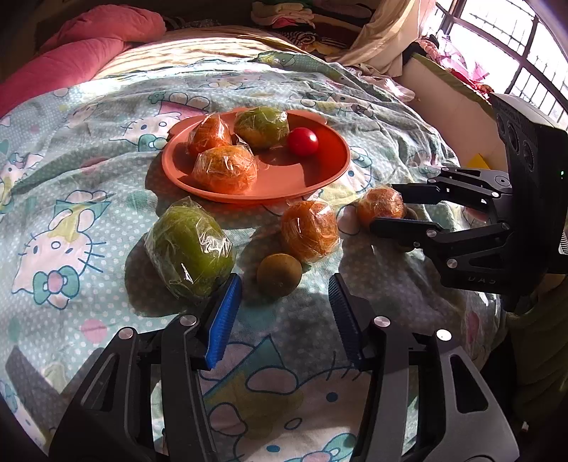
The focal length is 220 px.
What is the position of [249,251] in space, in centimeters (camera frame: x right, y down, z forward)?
(-2.1, 1.5, 13.4)

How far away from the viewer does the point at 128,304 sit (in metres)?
0.094

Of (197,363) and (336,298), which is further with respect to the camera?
(336,298)

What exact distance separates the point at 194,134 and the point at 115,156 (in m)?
0.083

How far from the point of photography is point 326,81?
1.153 feet

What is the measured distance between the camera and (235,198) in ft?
0.421

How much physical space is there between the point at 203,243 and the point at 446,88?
1741mm

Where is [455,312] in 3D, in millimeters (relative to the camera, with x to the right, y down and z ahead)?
(130, 64, 119)

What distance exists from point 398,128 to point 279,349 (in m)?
0.321

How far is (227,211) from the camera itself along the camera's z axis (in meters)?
0.141

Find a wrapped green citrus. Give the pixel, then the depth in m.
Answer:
(190, 250), 0.093 m

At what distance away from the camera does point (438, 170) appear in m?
0.245

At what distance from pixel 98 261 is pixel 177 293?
6.6cm

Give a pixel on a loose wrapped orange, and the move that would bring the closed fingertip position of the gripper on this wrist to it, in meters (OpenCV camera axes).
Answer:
[309,230], offset (0.015, -0.033, -0.007)

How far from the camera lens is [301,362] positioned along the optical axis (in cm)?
10.2

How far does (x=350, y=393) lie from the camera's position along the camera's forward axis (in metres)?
0.093

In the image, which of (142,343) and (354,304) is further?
(354,304)

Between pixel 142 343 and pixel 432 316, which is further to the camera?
pixel 432 316

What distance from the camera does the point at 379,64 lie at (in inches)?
46.48
